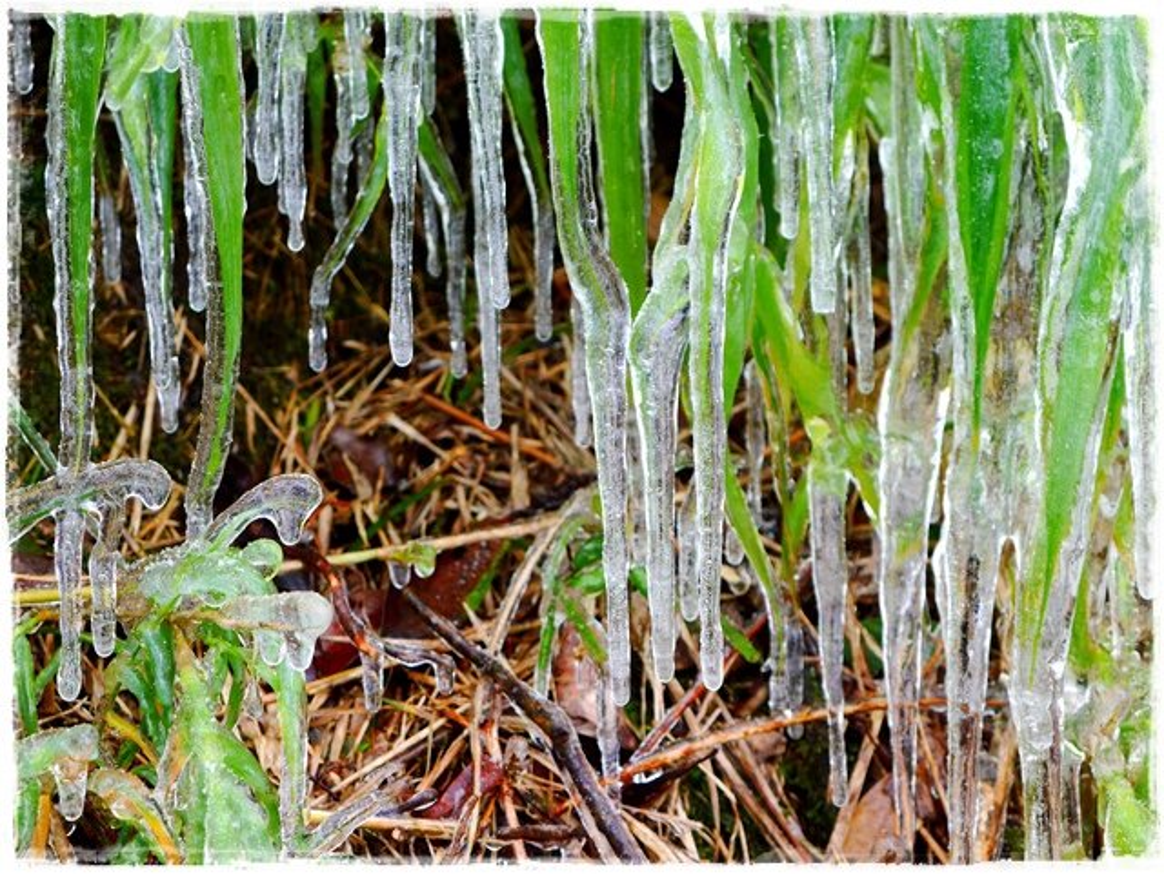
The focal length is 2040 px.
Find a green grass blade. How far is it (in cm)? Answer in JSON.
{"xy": [593, 306], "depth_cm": 52.6}
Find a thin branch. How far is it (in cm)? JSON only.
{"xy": [759, 731], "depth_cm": 63.0}
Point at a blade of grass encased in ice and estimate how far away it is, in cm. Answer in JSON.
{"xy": [228, 248], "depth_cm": 53.4}
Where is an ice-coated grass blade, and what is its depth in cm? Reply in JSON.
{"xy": [1077, 373], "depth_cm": 53.3}
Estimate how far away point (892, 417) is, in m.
0.603
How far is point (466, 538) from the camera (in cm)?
68.3
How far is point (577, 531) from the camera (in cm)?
65.2
